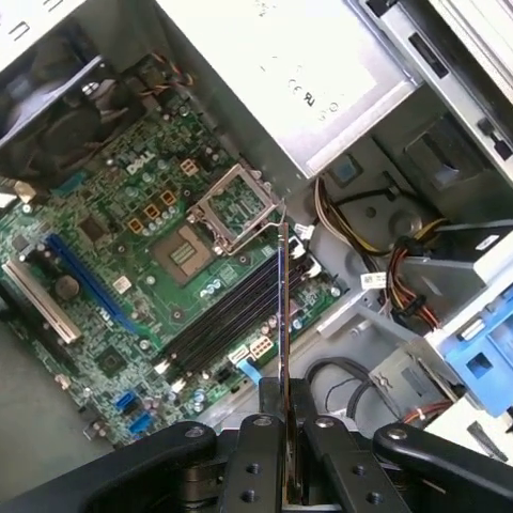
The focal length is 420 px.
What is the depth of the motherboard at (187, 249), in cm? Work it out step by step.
Real span ~ 24.8 cm
Opposite edges: (46, 367), (266, 184)
Span in pixels = sqrt((266 - 46)**2 + (367 - 184)**2) = 286 px
Distance from the camera = focal length * real span / span in pixels = 420 * 24.8 / 286 = 36.4 cm
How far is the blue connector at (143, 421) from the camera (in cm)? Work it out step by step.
Real span ~ 2.2 cm
Opposite edges: (132, 433), (150, 415)
Span in pixels = sqrt((150 - 132)**2 + (433 - 415)**2) = 25 px
Distance from the camera = focal length * real span / span in pixels = 420 * 2.2 / 25 = 37.0 cm
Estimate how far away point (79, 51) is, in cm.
22.5
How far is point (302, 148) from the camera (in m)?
0.223
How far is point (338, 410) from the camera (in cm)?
37.9
